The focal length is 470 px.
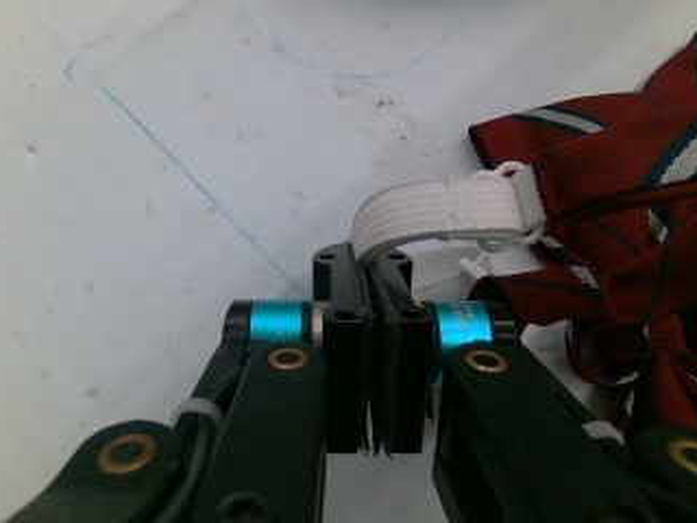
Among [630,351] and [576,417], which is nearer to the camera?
[576,417]

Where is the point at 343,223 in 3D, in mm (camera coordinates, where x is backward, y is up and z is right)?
(-140, 11, -2)

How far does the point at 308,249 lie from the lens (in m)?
0.137

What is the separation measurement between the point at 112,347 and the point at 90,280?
0.023 metres

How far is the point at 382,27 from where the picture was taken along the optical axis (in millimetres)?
165

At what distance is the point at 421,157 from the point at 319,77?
0.046m

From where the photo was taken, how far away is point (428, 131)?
0.148 metres

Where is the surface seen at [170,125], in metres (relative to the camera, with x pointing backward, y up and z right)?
(-0.156, 0.046, -0.060)

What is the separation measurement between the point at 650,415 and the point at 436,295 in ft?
0.167

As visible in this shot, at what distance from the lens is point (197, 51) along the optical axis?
0.547 feet

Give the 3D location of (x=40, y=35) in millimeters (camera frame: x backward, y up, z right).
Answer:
(-176, 89, -121)

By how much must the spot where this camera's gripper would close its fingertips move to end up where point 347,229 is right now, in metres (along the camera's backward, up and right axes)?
(-0.025, 0.017, -0.001)

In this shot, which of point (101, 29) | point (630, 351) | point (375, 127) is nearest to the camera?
point (630, 351)

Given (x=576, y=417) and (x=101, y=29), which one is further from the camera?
(x=101, y=29)

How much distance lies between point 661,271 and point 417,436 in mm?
65

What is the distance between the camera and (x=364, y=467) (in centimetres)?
11.6

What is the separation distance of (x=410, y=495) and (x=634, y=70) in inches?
5.55

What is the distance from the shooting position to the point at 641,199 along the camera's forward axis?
9.1 centimetres

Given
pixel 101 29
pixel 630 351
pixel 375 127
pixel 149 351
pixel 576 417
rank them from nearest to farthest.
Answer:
pixel 576 417 → pixel 630 351 → pixel 149 351 → pixel 375 127 → pixel 101 29

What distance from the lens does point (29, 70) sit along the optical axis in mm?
169

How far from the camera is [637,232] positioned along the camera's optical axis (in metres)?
0.121

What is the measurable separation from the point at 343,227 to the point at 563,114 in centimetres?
6.9

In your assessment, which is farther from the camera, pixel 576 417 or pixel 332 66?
pixel 332 66

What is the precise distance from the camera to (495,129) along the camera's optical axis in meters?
0.139

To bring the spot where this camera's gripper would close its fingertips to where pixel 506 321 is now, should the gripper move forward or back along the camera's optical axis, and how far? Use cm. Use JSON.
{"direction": "back", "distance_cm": 3.1}

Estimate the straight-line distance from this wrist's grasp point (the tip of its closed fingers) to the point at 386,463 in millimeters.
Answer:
43

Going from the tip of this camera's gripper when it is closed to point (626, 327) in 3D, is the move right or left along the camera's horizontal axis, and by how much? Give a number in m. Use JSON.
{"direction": "right", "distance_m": 0.059}
